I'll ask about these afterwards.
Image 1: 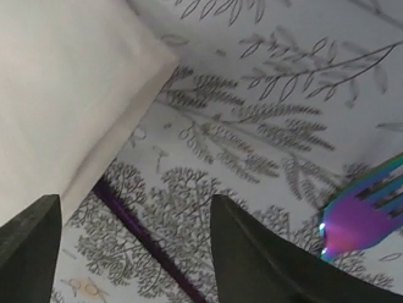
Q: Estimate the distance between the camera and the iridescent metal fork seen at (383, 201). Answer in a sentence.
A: The distance between the lens and the iridescent metal fork seen at (383, 201) is 0.17 meters.
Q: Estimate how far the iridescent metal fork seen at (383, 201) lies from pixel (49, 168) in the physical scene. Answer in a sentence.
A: Measured point to point, pixel (49, 168) and the iridescent metal fork seen at (383, 201) are 0.13 meters apart.
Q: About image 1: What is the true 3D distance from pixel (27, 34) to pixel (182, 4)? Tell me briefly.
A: Going straight from pixel (27, 34) to pixel (182, 4) covers 0.06 meters.
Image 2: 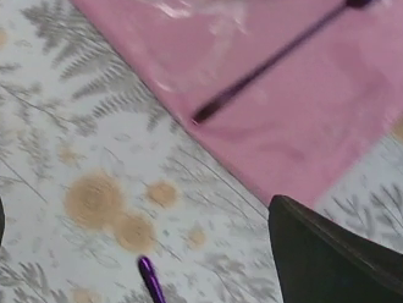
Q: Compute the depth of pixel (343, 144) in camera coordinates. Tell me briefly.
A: Pixel (343, 144) lies at roughly 0.39 meters from the camera.
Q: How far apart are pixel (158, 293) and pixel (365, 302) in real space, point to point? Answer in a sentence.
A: A straight line from pixel (158, 293) to pixel (365, 302) would be 0.32 meters long.
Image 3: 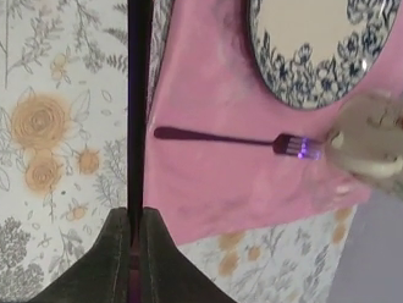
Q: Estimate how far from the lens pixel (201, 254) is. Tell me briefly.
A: From the lens, pixel (201, 254) is about 0.51 meters away.
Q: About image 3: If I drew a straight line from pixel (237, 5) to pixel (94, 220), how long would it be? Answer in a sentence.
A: In the real scene, pixel (237, 5) and pixel (94, 220) are separated by 0.22 meters, point to point.
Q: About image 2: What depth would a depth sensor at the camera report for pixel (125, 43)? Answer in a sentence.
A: From where the picture was taken, pixel (125, 43) is about 0.37 meters away.
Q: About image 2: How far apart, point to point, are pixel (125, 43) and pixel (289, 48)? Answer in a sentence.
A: The segment joining pixel (125, 43) and pixel (289, 48) has a length of 0.13 meters.
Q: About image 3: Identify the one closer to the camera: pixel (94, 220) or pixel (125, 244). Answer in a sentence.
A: Between pixel (94, 220) and pixel (125, 244), the one that comes first in depth is pixel (125, 244).
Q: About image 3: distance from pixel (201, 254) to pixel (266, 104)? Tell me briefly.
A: The estimated distance from pixel (266, 104) to pixel (201, 254) is 0.17 meters.
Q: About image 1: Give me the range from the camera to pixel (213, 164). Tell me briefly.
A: Looking through the camera, pixel (213, 164) is about 0.18 meters away.
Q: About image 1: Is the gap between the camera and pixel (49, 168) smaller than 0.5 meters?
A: Yes.
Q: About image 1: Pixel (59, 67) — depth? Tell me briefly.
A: Pixel (59, 67) sits 0.18 meters from the camera.
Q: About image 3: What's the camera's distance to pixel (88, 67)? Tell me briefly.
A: From the lens, pixel (88, 67) is about 0.35 meters away.
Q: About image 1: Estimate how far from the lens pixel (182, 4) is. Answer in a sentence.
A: The estimated depth of pixel (182, 4) from the camera is 0.15 meters.
